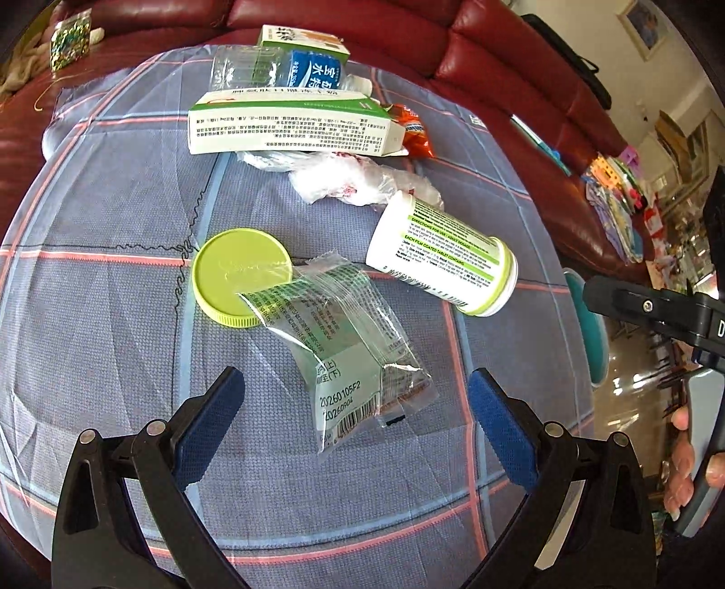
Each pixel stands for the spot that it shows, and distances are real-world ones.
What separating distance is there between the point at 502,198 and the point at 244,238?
0.30m

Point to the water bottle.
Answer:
(277, 73)

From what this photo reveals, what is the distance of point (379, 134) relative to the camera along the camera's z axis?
0.590 feet

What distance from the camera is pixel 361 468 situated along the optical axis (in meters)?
0.12

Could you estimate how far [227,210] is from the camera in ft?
0.52

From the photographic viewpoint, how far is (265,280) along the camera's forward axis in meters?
0.14

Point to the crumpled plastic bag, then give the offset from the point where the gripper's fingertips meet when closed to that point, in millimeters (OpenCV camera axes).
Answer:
[354, 181], offset (0, -104, 31)

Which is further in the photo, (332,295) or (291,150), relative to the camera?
(291,150)

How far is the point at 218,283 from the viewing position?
130mm

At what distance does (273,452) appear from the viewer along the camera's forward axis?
11.5 centimetres

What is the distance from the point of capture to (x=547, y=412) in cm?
18.8

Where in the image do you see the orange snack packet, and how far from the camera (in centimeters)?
(415, 132), 23.2 centimeters

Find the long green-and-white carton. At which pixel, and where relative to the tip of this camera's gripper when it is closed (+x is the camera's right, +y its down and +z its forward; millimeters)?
[295, 123], offset (-39, -147, 25)

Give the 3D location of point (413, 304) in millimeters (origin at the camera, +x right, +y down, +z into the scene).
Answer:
(38, 7, 180)

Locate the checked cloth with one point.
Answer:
[113,317]

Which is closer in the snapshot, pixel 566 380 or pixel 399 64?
pixel 566 380

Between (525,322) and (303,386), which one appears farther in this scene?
(525,322)

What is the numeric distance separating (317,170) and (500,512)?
0.28 m

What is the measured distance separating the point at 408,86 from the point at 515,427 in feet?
1.60

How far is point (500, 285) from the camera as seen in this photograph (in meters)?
0.15

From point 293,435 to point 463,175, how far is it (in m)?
0.30

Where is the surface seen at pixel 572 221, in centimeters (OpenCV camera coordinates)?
(66.1, -22.3, 63.6)

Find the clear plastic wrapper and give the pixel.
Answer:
(345, 349)
